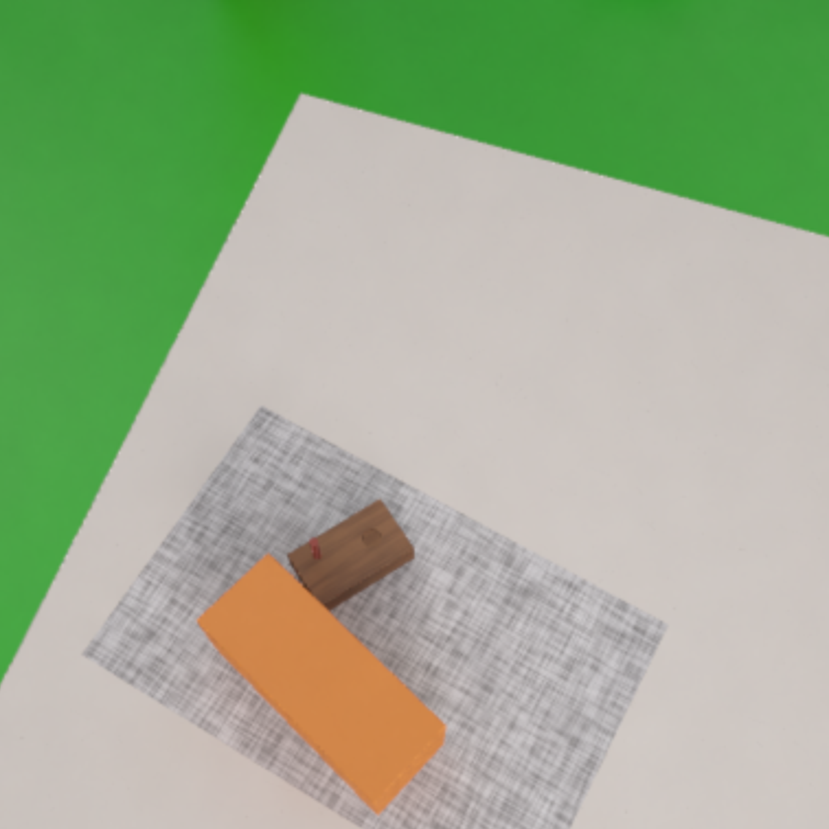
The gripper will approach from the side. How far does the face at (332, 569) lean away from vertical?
about 89°
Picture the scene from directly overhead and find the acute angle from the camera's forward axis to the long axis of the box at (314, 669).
about 46°
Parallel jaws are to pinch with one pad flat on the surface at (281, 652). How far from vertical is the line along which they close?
about 0°
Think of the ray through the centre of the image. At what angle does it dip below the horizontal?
about 64°
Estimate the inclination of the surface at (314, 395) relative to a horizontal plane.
about 0°
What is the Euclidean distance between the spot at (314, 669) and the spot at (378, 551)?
about 12 centimetres
